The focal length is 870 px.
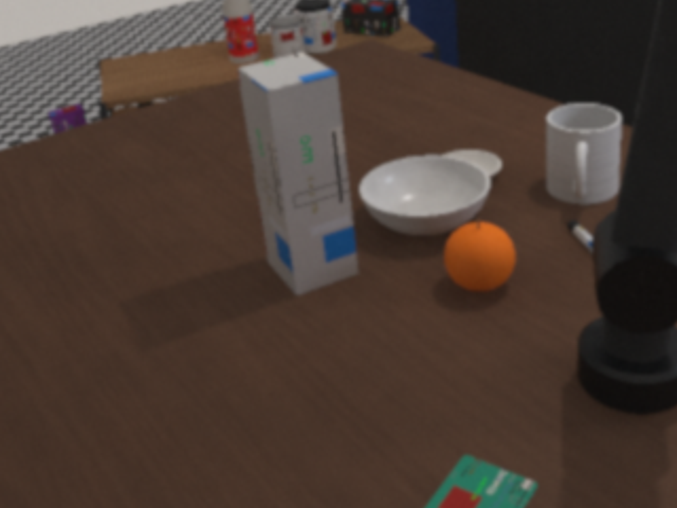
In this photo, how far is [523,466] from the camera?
58.9cm

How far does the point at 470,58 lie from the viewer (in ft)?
7.582

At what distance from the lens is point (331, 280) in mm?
799

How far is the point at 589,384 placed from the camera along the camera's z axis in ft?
2.062

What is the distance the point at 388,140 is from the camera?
1.060 m

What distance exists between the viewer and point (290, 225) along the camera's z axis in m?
0.754

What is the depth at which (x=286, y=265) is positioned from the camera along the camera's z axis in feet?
2.591

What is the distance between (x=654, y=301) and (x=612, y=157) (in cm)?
32.2

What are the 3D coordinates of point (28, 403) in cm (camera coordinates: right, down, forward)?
(-24.0, 11.4, 70.3)

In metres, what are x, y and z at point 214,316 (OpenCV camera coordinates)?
(-0.108, 0.053, 0.777)

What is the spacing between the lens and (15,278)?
86.9cm

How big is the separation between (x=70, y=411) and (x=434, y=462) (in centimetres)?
28.3

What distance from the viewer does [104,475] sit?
2.056ft

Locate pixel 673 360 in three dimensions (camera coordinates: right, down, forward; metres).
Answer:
(0.234, 0.074, 0.607)
